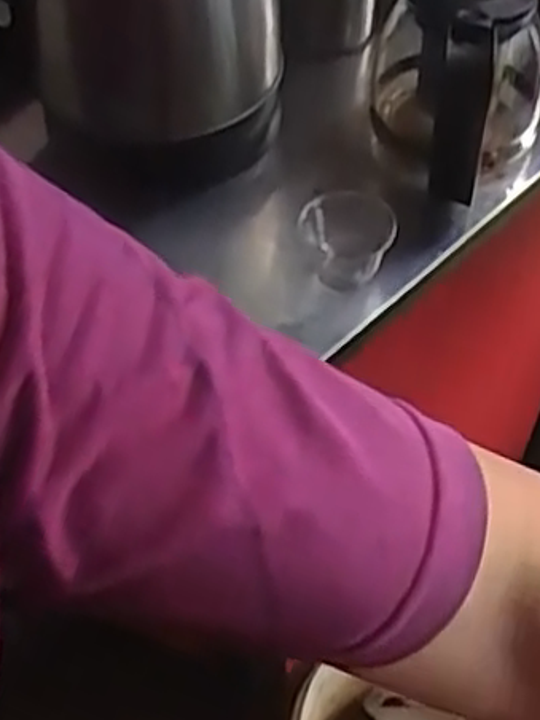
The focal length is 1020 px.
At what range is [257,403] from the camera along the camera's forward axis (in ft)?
0.916

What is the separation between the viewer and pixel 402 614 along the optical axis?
11.36 inches

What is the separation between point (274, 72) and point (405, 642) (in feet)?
1.338

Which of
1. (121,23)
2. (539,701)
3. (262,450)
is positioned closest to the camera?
(262,450)

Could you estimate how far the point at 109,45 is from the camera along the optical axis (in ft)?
1.874

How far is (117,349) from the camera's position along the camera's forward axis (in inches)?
9.98

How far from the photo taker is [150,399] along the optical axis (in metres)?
0.257

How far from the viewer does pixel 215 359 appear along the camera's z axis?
0.275 metres

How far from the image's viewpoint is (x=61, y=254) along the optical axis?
0.253 m

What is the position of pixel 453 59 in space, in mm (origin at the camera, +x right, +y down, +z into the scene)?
(99, -163, 545)

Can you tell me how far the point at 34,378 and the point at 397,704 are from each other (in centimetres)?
91.5

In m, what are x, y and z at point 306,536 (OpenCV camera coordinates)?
(0.010, 0.047, 0.275)

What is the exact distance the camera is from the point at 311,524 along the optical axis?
27.4 centimetres

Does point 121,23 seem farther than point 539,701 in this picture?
Yes

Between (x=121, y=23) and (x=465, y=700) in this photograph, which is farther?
(x=121, y=23)

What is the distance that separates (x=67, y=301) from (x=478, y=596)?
15.4 centimetres

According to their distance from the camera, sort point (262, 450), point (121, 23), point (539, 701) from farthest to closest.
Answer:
point (121, 23), point (539, 701), point (262, 450)

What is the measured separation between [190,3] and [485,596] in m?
0.382

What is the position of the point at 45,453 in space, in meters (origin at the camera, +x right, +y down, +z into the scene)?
(-0.053, 0.022, 0.248)

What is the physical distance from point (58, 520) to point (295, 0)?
50.7cm

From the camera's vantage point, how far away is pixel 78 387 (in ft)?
0.825

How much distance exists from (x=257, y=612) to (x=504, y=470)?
0.304 feet
